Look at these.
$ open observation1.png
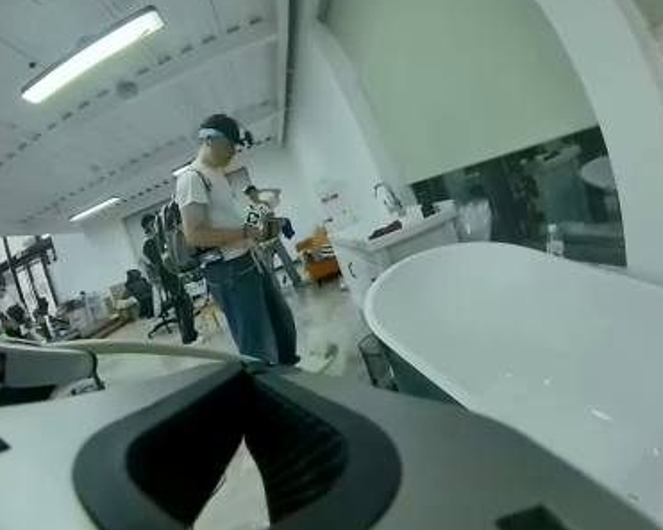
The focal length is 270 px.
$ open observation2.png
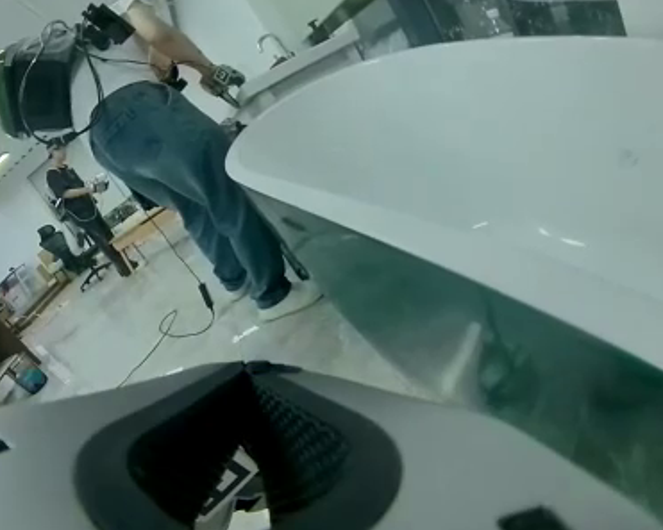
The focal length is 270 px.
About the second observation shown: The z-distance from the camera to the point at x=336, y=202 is 0.25 m.
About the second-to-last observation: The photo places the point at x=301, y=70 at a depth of 2.55 m.
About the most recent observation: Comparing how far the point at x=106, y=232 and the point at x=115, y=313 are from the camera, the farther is the point at x=106, y=232.
